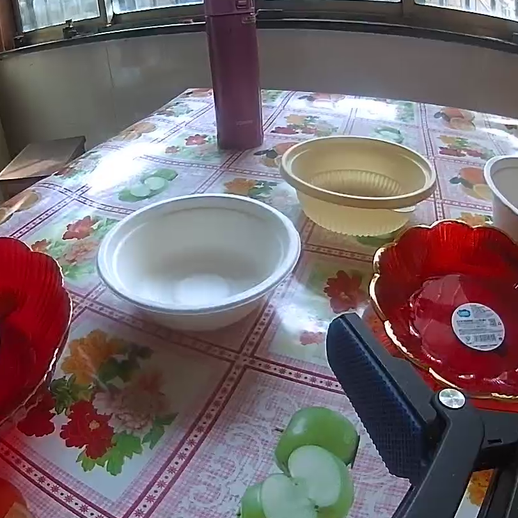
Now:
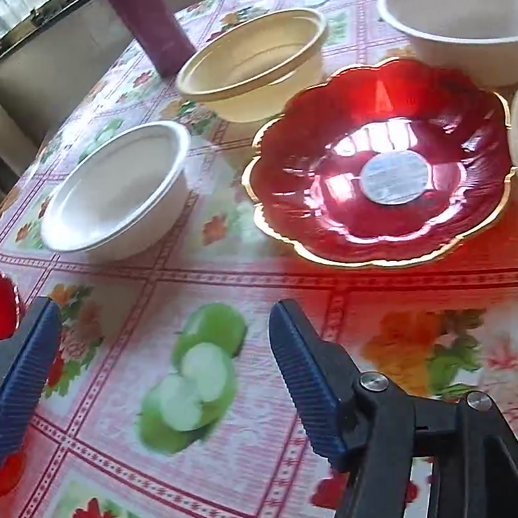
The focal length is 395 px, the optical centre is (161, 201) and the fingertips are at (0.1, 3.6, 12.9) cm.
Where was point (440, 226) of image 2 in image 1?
out of view
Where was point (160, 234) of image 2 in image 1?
[242, 317]
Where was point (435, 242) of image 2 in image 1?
[512, 386]
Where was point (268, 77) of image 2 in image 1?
[387, 202]
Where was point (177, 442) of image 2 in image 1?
out of view
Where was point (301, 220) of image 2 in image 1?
[410, 343]
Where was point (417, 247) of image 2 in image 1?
[497, 388]
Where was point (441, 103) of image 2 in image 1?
out of view
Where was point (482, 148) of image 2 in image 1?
out of view
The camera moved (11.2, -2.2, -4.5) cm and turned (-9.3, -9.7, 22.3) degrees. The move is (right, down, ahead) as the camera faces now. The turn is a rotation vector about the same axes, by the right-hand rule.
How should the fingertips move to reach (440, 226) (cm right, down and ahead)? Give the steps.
Same point in image 1: out of view, so can't triangulate
Depth by eye ≈ 14.6 cm
Right of the camera ≈ 12.6 cm
Down from the camera ≈ 1.1 cm
Offset = (right, down, depth) − fingertips = (12.6, 1.1, 14.6) − (0.1, 3.6, 12.9) = (12.5, -2.5, 1.7) cm
Would the fingertips close on that exact spot? no
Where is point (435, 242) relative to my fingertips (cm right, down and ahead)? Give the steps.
Same point in image 1: (512, 386)
Lens distortion: too large to triangulate
Depth by eye ≈ 13.7 cm
Right of the camera ≈ 11.6 cm
Down from the camera ≈ 1.7 cm
Offset = (right, down, depth) − fingertips = (11.6, 1.7, 13.7) − (0.1, 3.6, 12.9) = (11.5, -1.9, 0.8) cm
Would the fingertips close on that exact spot? no
